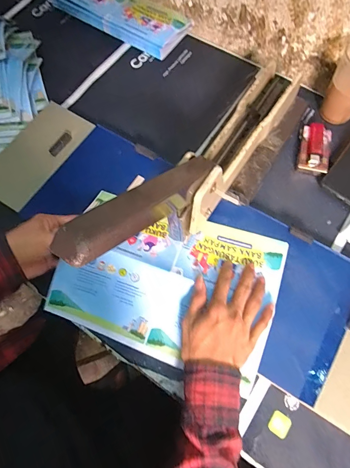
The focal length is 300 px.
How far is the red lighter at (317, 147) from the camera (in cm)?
52.5
